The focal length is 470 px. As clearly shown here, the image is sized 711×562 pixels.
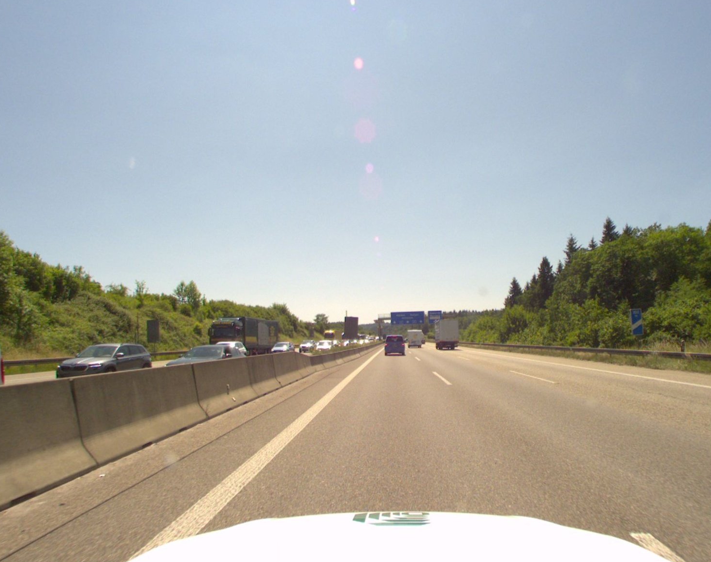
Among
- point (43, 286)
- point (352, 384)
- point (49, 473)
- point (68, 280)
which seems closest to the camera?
point (49, 473)

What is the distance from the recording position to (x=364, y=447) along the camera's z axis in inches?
257

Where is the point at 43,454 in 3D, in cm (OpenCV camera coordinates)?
(-340, 189, 520)

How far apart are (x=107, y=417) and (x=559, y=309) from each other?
50.1m

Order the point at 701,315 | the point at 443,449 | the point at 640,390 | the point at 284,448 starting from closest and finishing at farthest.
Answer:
1. the point at 443,449
2. the point at 284,448
3. the point at 640,390
4. the point at 701,315

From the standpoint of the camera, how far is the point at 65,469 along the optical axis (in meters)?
5.32

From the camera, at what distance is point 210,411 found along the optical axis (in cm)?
945

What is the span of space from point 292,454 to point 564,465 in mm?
3482

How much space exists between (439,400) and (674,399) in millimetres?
5677

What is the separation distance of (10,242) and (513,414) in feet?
153

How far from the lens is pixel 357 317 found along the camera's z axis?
141 feet

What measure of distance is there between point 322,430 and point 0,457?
14.3ft

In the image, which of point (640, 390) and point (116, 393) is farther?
point (640, 390)

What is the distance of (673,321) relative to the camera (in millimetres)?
39810

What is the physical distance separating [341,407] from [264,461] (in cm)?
479

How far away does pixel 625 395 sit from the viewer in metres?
11.4

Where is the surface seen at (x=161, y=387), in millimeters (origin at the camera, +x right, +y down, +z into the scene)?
(-3274, 1804, 8045)

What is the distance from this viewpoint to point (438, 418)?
8.68 metres

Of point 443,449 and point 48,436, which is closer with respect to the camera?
point 48,436

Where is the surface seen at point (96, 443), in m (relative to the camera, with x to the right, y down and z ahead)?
(-3.33, 2.08, 6.09)

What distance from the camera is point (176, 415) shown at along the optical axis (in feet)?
27.2

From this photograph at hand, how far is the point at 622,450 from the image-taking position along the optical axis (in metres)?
5.83

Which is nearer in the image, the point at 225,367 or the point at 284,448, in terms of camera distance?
the point at 284,448
